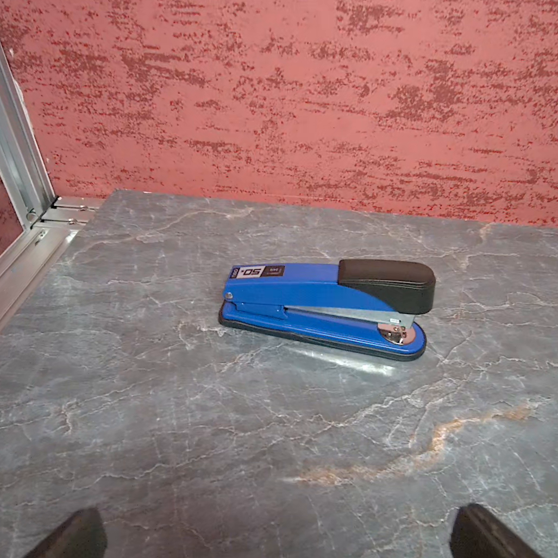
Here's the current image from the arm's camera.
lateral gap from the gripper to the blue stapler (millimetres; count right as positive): 51
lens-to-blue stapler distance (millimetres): 250
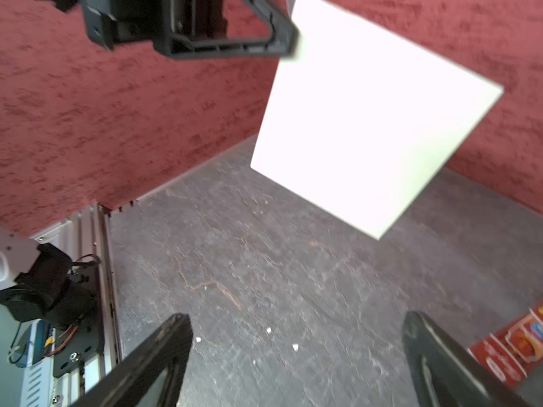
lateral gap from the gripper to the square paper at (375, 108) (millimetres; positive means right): 49
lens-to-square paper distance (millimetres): 148
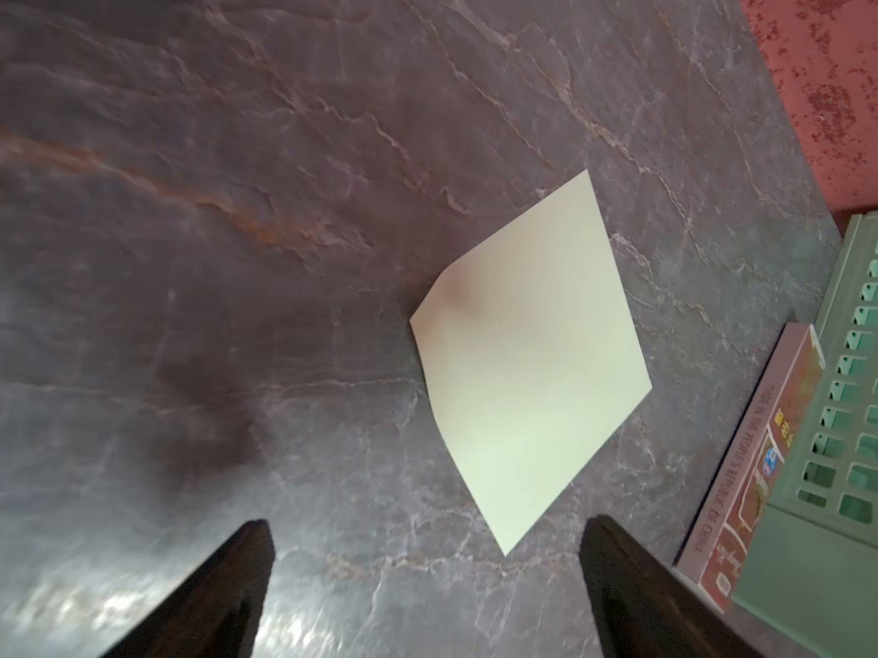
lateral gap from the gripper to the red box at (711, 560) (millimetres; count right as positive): 173
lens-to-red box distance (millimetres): 225
